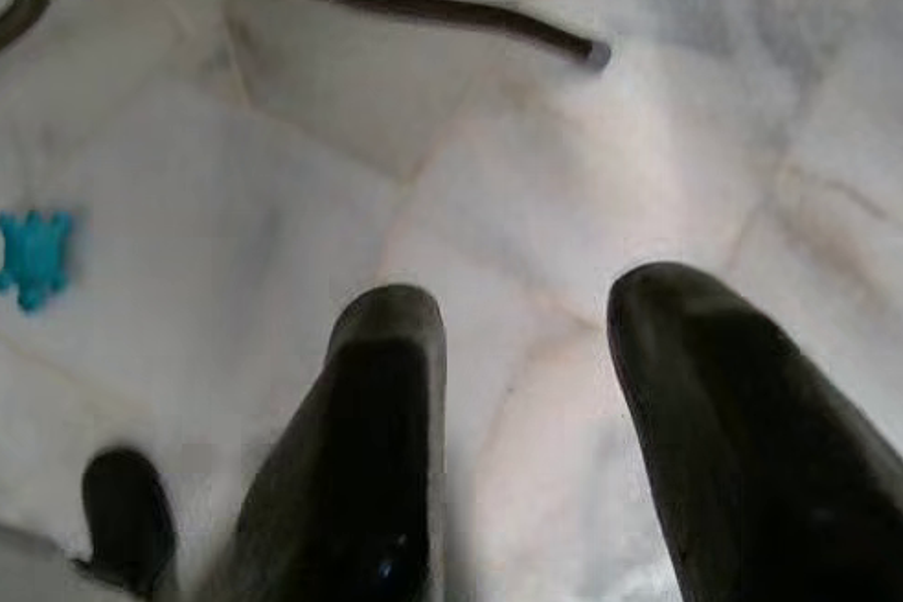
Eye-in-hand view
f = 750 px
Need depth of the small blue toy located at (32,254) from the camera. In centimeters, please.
65.1
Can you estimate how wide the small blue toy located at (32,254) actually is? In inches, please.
2.3
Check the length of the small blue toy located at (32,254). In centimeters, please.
9.0
